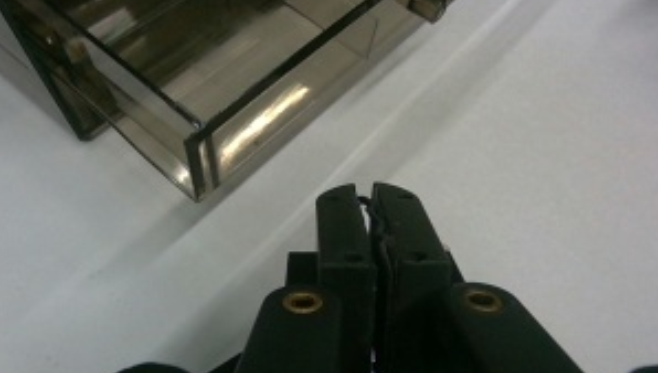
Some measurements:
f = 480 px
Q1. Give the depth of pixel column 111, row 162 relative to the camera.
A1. 177 mm

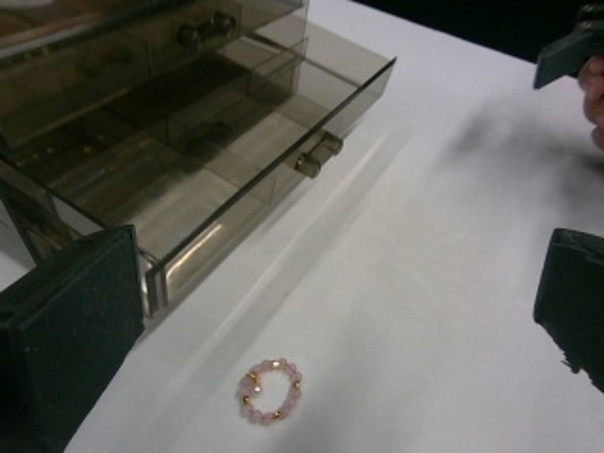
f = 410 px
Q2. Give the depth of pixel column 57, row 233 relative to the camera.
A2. 160 mm

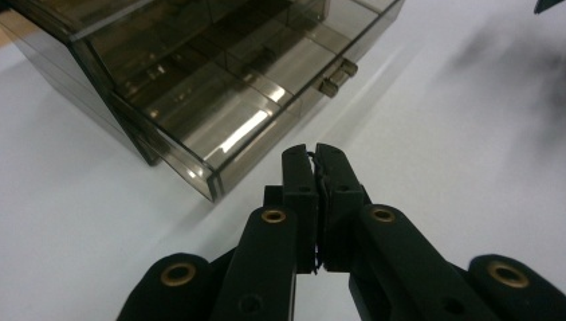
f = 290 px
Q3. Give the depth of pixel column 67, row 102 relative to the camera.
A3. 237 mm

